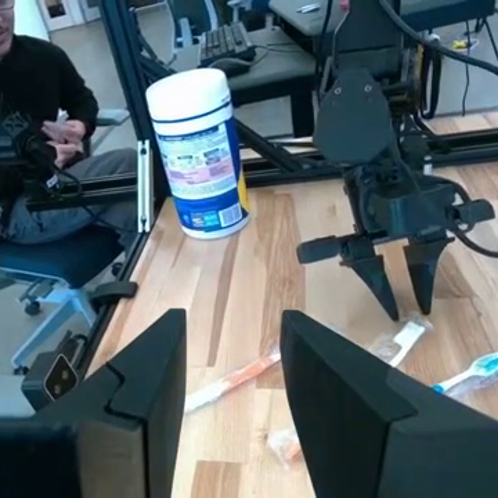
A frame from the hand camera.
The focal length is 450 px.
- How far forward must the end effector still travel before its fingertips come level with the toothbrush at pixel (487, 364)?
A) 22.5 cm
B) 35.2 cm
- A
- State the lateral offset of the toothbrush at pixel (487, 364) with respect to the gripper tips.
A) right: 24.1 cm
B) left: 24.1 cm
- A
